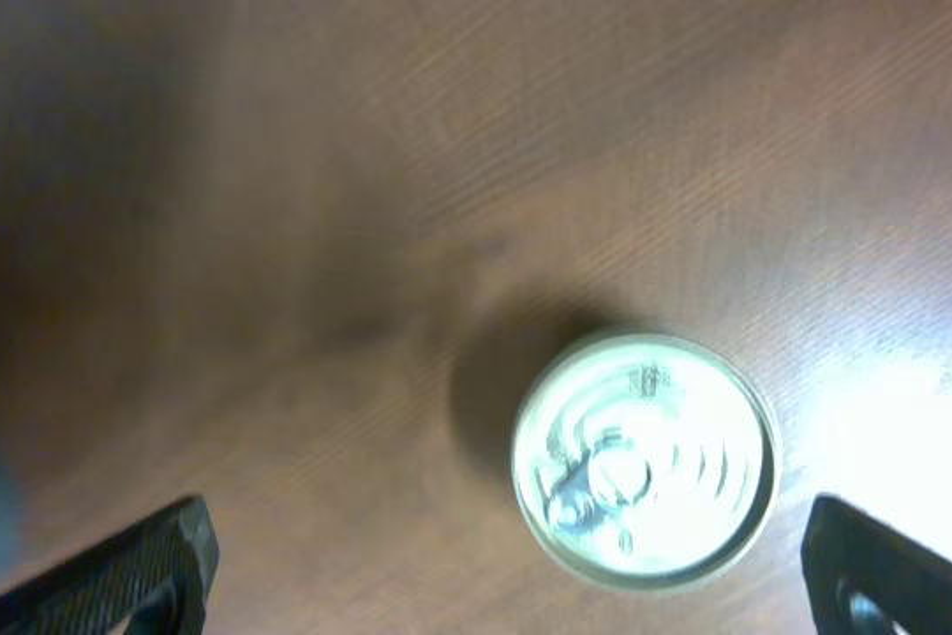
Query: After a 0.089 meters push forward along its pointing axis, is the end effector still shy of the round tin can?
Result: Nope.
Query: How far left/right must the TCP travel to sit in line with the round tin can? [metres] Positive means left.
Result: -0.039
